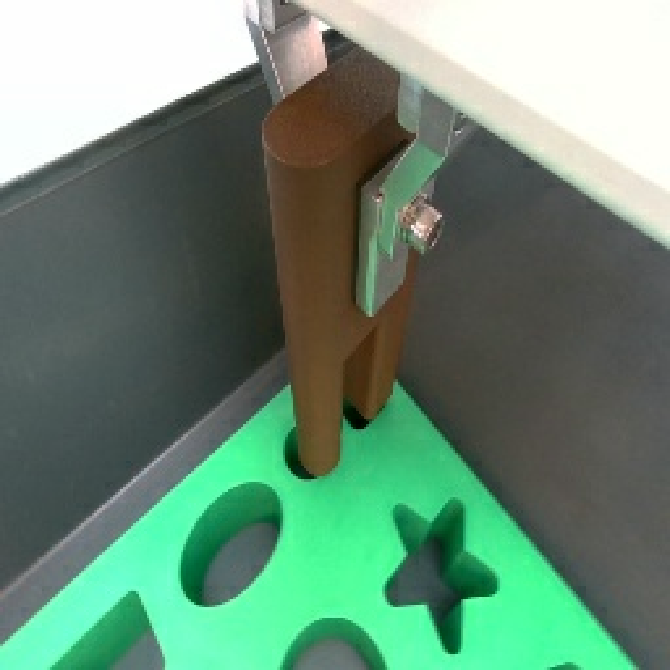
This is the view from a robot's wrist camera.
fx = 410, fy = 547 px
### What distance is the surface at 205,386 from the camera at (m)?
That's 0.283 m.

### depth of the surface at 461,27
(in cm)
Its depth is about 6.9 cm.

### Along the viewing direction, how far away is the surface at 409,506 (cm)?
Around 21.6 cm.

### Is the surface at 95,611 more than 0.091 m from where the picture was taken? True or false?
True

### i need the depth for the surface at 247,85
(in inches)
About 9.2 in.

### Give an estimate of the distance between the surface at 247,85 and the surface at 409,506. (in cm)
I'd say 19.8 cm.

